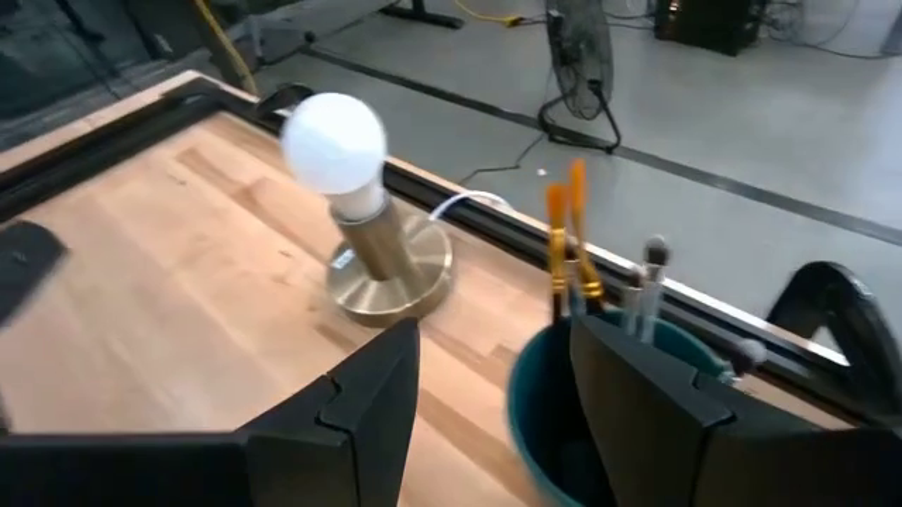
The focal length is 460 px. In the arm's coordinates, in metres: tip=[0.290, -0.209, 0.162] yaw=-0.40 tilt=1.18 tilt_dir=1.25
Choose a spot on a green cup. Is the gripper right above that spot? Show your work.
Green cup: pixel (533, 404)
Spot straight below the gripper: (524, 449)
Gap right in the image ≈ 0.005 m
Gap up in the image ≈ 0.025 m
Image right, in the arm's axes = (cos(yaw), sin(yaw)) = (cos(-0.40), sin(-0.40)) = (0.921, -0.389)
Image up, in the arm's axes = (-sin(yaw), cos(yaw)) = (0.389, 0.921)
Move = gap right × image right + gap up × image up = 0.005 × (0.921, -0.389) + 0.025 × (0.389, 0.921) = (0.014, 0.021) m
Target = tip + move = (0.290, -0.209) + (0.014, 0.021) = (0.304, -0.188) m
Distance to move = √(0.014² + 0.021²) = 0.025 m
Lined up (within 0.02 m)? 0.025 ≥ 0.02, so no
